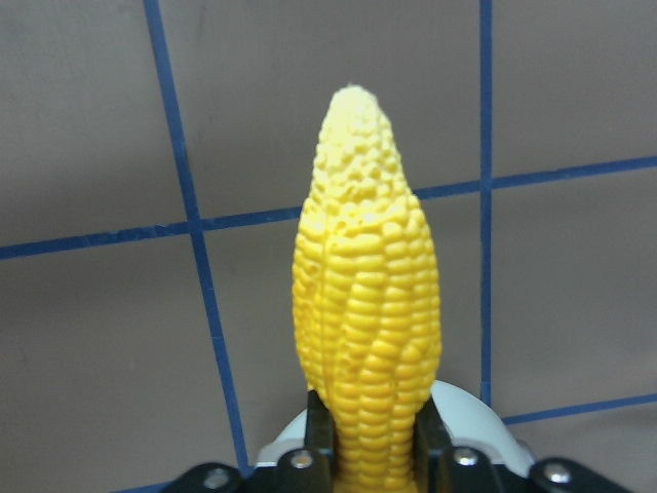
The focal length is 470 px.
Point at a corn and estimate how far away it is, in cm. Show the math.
Location: (365, 302)
Edge pixels: (293, 292), (437, 286)
Span in pixels = √((437 - 293)² + (292 - 286)²) = 144 px
Real span ≈ 4.1 cm
Distance from the camera = focal length × real span / span in pixels = 470 × 4.1 / 144 = 13.4 cm
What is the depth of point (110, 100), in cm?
33.4
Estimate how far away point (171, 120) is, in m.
0.344
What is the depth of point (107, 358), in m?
0.391
